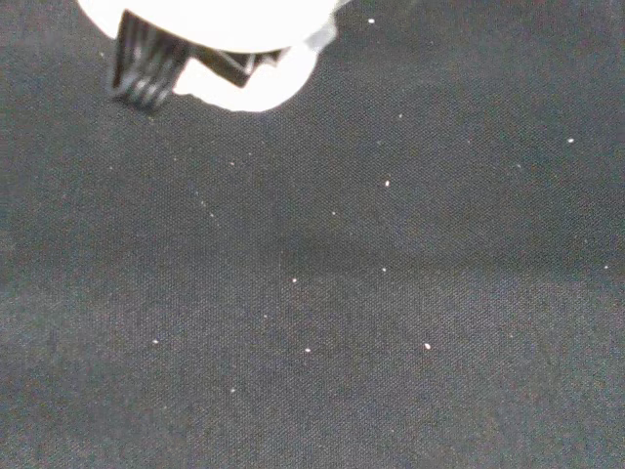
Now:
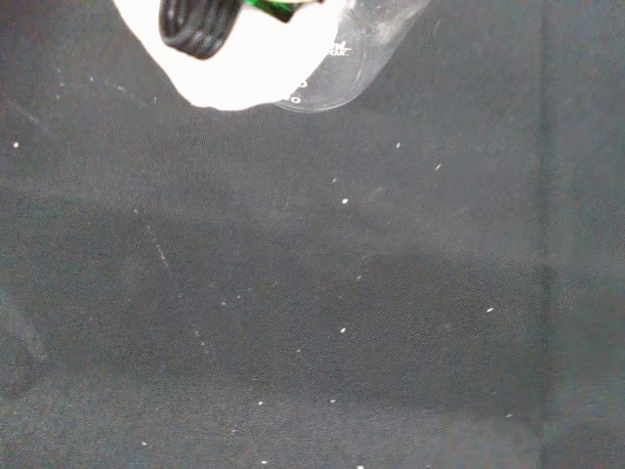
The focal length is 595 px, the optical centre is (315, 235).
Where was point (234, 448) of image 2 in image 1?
[268, 338]
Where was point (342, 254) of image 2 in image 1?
[375, 90]
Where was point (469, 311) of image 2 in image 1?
[542, 146]
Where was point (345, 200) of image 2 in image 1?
[372, 19]
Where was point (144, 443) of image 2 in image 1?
[154, 341]
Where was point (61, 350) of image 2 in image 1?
[33, 238]
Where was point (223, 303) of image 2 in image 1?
[231, 164]
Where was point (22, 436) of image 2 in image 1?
[1, 347]
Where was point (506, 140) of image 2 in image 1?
out of view
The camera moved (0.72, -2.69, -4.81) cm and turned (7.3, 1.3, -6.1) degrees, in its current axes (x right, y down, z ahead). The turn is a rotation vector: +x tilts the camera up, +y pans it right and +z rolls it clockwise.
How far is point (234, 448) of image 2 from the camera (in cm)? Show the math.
In image 1: (268, 338)
Lens distortion: small
With the camera's turn undone = (268, 338) rotated by (-7.3, -1.3, 6.1) degrees = (238, 412)
Parallax in y = 412 - 448 = -36 px
Pixels from centre = 412 - 235 = 177 px
Depth = (focal length * move down - pixels from centre * move ahead) / parallax = (595 * (-2.69) - 177 * (-4.81)) / (-36) = (-1600.55 - (-851.37)) / (-36) = -749.18 / (-36) = 20.8 cm
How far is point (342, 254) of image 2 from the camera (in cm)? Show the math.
In image 1: (375, 90)
Lens distortion: small
With the camera's turn undone = (375, 90) rotated by (-7.3, -1.3, 6.1) degrees = (371, 175)
Parallax in y = 175 - 254 = -79 px
Pixels from centre = 175 - 235 = -60 px
Depth = (focal length * move down - pixels from centre * move ahead) / parallax = (595 * (-2.69) - (-60) * (-4.81)) / (-79) = (-1600.55 - 288.6) / (-79) = -1889.15 / (-79) = 23.9 cm
